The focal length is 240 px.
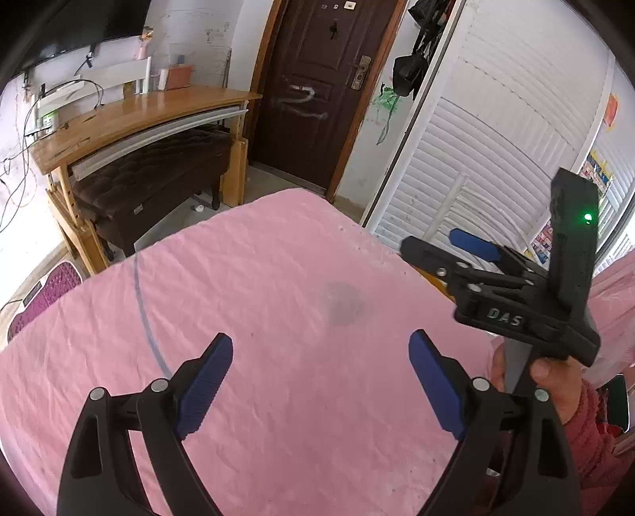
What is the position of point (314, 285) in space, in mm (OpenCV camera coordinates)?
(-6, 15, 258)

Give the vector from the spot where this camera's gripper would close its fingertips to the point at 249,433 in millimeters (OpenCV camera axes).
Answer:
(-51, 84, 14)

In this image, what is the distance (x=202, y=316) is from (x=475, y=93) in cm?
105.5

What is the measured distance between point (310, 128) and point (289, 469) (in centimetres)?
186.6

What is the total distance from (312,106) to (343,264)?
1648 mm

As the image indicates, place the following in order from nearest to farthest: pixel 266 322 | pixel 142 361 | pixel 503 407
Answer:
pixel 503 407, pixel 142 361, pixel 266 322

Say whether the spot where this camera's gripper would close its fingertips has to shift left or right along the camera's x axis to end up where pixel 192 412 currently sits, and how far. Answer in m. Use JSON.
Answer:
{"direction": "left", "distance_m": 0.043}

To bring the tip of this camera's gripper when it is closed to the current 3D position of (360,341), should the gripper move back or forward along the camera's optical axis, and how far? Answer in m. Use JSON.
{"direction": "forward", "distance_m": 0.094}

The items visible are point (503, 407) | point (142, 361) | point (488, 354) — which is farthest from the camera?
point (488, 354)

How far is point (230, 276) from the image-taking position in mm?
236

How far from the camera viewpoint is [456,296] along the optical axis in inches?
4.38

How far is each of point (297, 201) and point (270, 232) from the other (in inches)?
3.36

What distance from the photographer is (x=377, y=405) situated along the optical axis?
0.601 feet

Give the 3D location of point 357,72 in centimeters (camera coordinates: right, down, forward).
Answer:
(24.7, -129.1, 118.6)

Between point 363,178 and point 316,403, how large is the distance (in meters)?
1.669

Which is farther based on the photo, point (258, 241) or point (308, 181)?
point (308, 181)

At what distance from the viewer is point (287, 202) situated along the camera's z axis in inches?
13.55

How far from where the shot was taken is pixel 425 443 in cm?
16.3

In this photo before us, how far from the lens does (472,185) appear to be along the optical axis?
2.688ft

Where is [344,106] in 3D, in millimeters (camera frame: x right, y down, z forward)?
(170, -1117, 1384)

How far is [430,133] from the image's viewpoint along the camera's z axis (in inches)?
30.30

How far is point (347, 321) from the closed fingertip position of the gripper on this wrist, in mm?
112

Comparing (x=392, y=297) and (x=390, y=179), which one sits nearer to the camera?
(x=392, y=297)

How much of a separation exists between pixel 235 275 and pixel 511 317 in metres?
0.234

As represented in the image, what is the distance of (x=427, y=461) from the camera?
0.150m

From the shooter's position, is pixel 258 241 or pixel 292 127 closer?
pixel 258 241

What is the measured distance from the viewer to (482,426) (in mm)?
47
